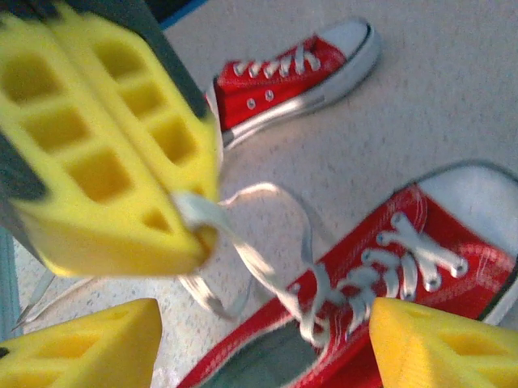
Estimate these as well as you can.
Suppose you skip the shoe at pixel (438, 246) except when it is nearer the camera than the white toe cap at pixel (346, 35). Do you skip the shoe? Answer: no
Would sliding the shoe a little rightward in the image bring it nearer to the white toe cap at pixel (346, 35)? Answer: no
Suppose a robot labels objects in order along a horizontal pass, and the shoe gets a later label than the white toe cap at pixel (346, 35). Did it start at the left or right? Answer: left
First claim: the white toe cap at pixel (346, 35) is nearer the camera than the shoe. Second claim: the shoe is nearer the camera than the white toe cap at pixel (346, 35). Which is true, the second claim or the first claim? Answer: the second claim
